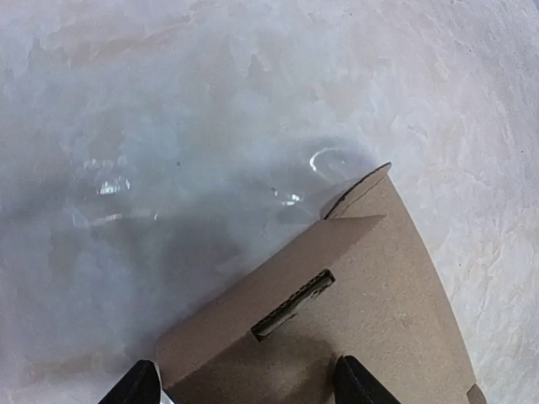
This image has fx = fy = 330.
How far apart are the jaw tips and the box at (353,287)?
44 mm
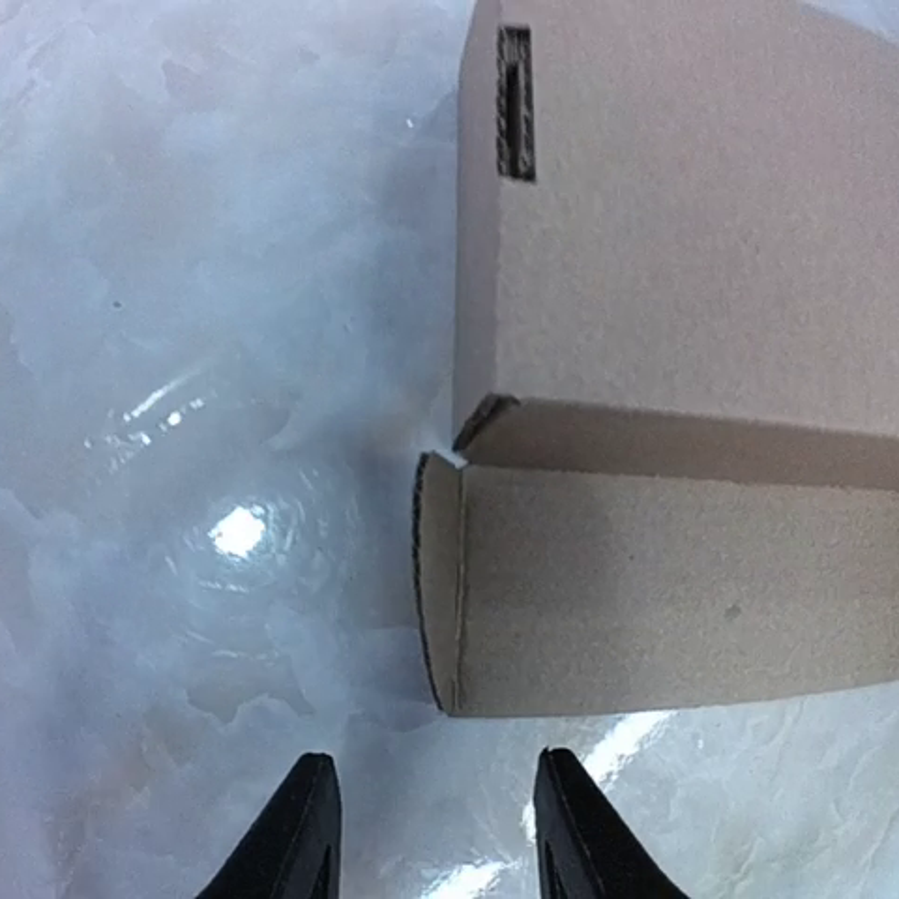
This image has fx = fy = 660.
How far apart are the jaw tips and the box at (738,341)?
79 mm
